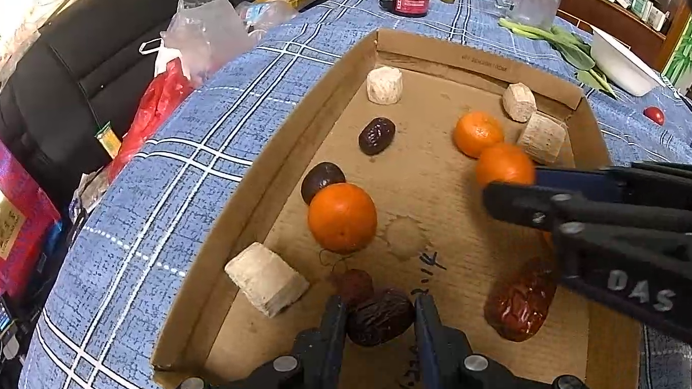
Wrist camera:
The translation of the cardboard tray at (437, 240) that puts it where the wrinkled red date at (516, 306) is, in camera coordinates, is 29 mm right, 28 mm down and 42 mm back.
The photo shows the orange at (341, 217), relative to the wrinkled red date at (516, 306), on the left.
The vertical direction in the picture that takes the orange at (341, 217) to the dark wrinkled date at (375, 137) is up.
